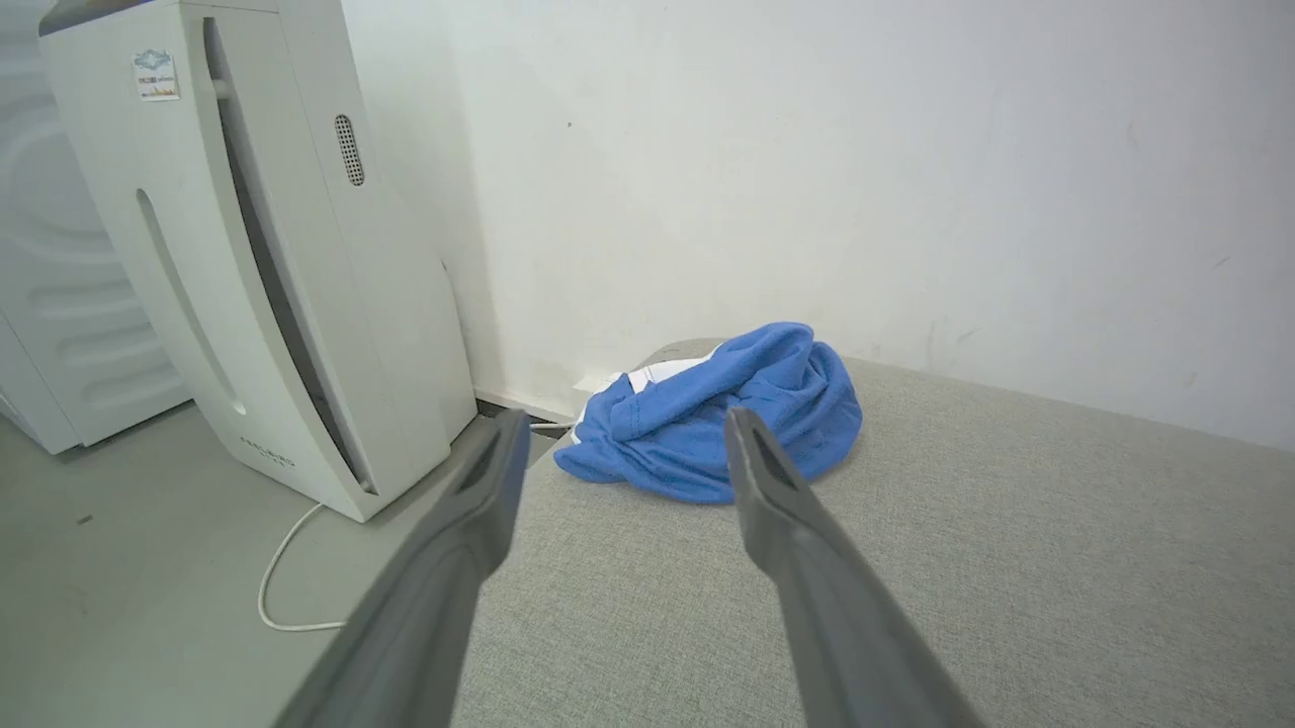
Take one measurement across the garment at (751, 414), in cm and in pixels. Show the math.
True span ~ 19.7 cm
Edge pixels: (575, 475), (849, 381)
Apparent span = sqrt((849 - 575)**2 + (475 - 381)**2) = 290 px
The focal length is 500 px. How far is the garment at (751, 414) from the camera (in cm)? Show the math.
Depth = focal length * true span / apparent span = 500 * 19.7 / 290 = 34.0 cm
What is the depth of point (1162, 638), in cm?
22.5
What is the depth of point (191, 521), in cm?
82.4
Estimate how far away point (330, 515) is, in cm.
85.1
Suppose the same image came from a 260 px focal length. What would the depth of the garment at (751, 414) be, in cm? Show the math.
Depth = focal length * true span / apparent span = 260 * 19.7 / 290 = 17.7 cm
